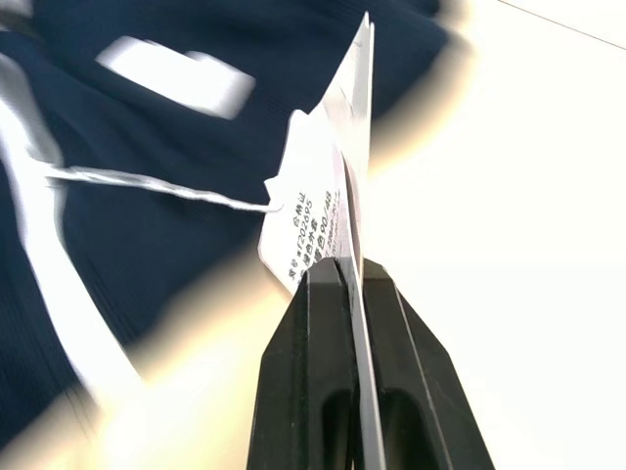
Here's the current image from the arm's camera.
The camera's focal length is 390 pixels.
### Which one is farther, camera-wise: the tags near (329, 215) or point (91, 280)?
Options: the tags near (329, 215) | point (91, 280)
point (91, 280)

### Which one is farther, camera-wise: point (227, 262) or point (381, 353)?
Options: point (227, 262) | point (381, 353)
point (227, 262)

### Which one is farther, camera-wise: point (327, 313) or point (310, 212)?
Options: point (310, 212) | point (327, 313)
point (310, 212)

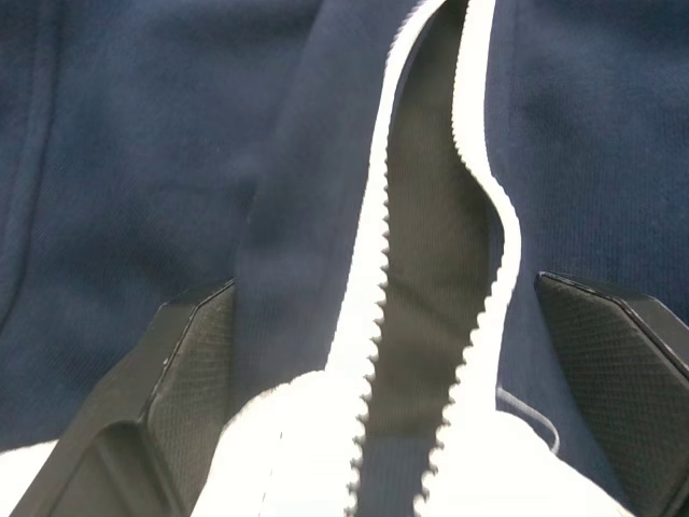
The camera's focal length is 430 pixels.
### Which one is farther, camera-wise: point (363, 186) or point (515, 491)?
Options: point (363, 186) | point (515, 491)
point (363, 186)

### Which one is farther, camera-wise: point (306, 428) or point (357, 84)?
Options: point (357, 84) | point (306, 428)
point (357, 84)

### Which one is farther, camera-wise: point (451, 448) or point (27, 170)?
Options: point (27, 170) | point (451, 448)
point (27, 170)

